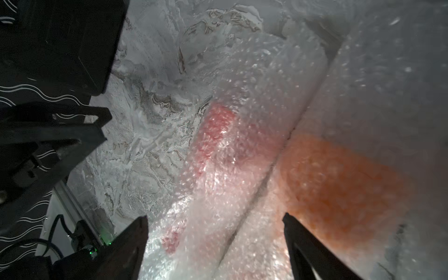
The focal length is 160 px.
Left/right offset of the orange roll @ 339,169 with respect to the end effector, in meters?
0.083 meters right

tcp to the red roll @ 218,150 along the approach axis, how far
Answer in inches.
2.6 inches

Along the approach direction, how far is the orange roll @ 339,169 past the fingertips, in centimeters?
2.6 centimeters

